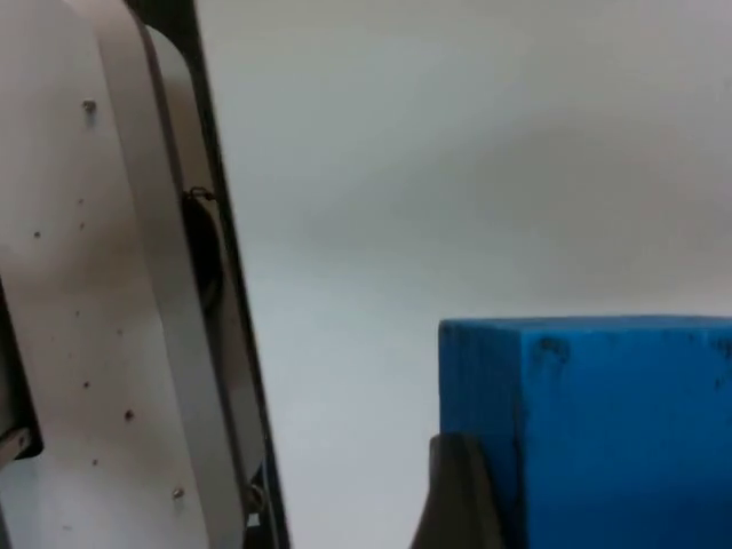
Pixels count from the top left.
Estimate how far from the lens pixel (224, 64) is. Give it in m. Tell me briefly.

Pixel (224, 64) lies at roughly 0.245 m from the camera.

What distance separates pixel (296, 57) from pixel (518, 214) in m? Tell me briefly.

As the crow flies, pixel (296, 57) to pixel (518, 214) is 0.098 m.

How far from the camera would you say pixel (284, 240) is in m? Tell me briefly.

The estimated depth of pixel (284, 240) from the camera is 0.257 m.

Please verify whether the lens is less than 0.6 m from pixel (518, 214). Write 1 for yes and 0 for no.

1

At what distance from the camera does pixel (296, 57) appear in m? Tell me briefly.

From the viewpoint of this photo, pixel (296, 57) is 0.247 m away.

